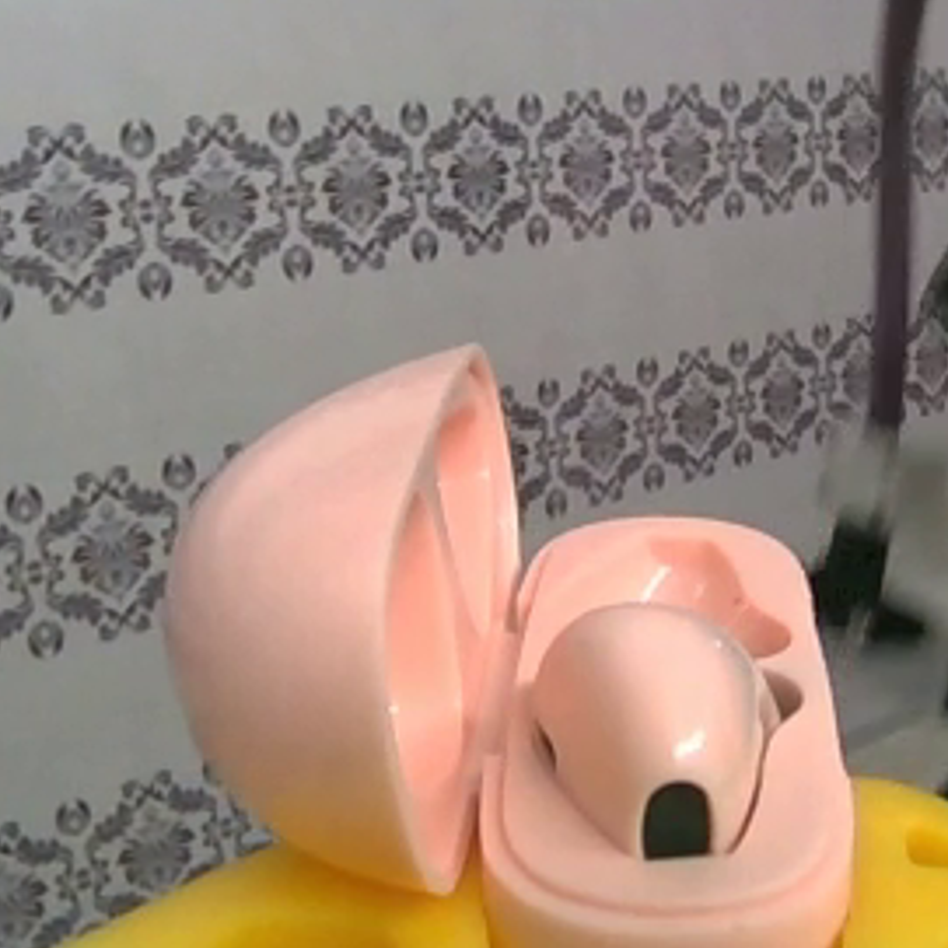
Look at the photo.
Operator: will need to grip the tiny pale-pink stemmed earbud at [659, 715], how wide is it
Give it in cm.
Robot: Approximately 1.3 centimeters
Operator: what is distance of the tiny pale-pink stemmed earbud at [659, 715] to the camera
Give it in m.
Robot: Approximately 0.071 meters
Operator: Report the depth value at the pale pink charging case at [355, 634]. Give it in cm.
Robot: Approximately 6.6 centimeters
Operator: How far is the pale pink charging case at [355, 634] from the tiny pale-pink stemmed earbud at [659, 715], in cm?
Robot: Approximately 1.6 centimeters
